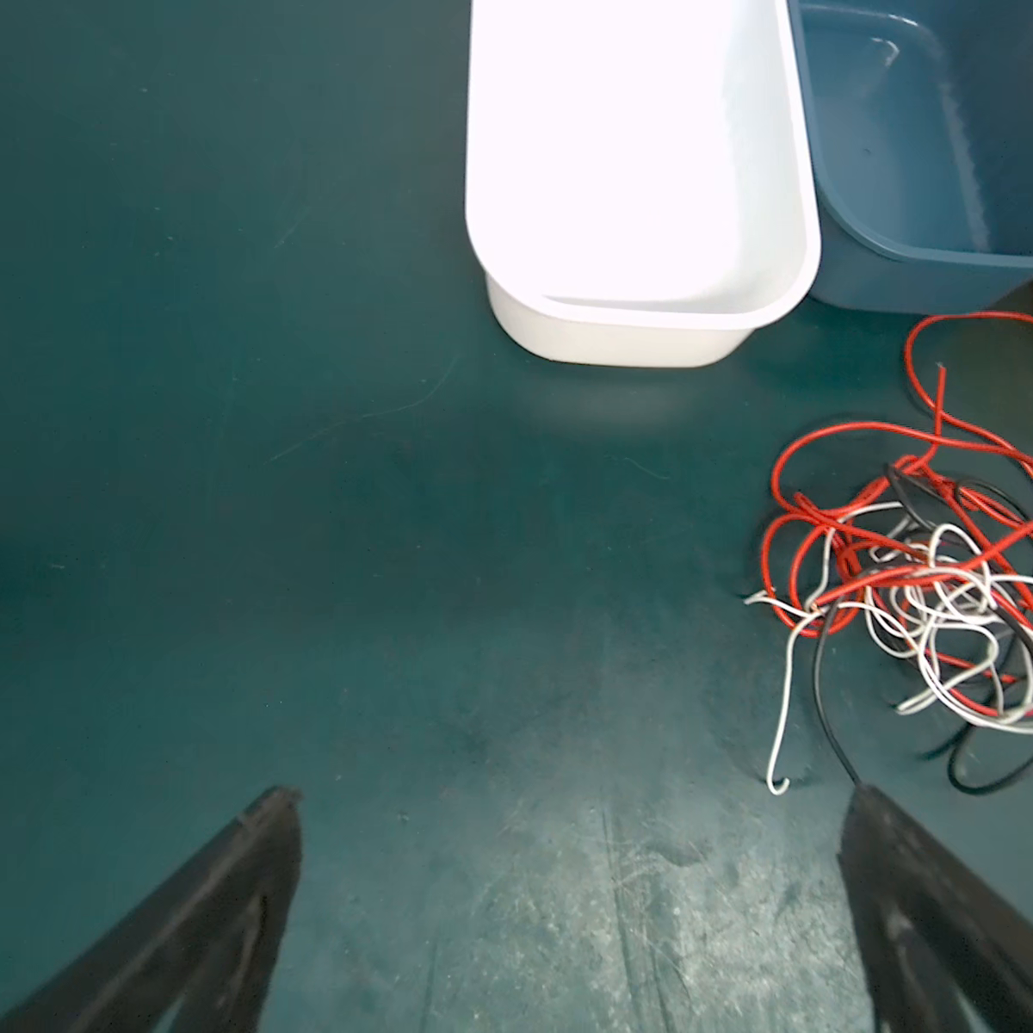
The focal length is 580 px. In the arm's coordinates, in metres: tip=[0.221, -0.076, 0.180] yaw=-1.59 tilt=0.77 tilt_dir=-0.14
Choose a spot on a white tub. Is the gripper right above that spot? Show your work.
White tub: at (642, 209)
Spot straight below the gripper: (513, 738)
Gap right in the image ≈ 0.069 m
Gap up in the image ≈ 0.270 m
Image right, in the arm's axes = (cos(yaw), sin(yaw)) = (cos(-1.59), sin(-1.59)) = (-0.019, -1.000)
Image up, in the arm's axes = (-sin(yaw), cos(yaw)) = (1.000, -0.019)
Move = gap right × image right + gap up × image up = 0.069 × (-0.019, -1.000) + 0.270 × (1.000, -0.019) = (0.269, -0.074) m
Target = tip + move = (0.221, -0.076) + (0.269, -0.074) = (0.490, -0.150) m
Distance to move = √(0.269² + (-0.074)²) = 0.279 m
Lined up (within 0.02 m)? 0.279 ≥ 0.02, so no
